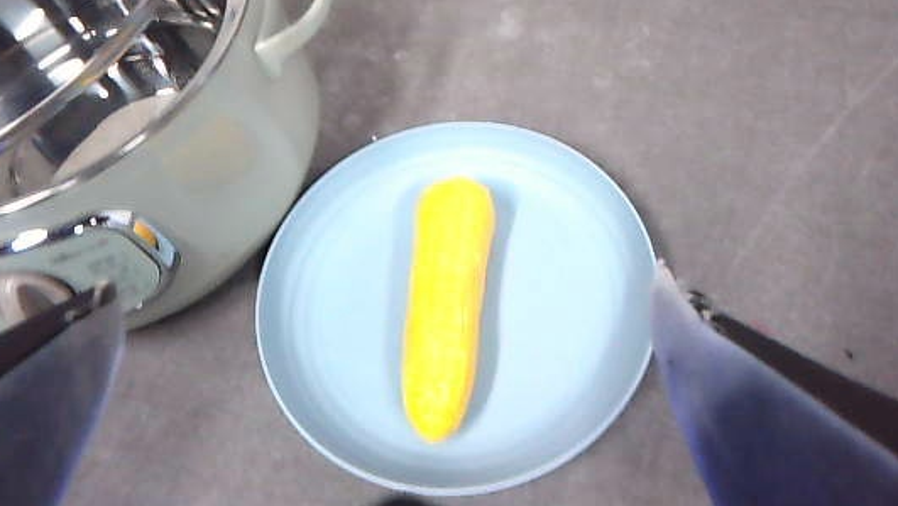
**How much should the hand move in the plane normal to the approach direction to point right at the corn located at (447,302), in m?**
Shift 0.027 m right and 0.124 m down.

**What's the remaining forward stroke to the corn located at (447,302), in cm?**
Still 19.7 cm.

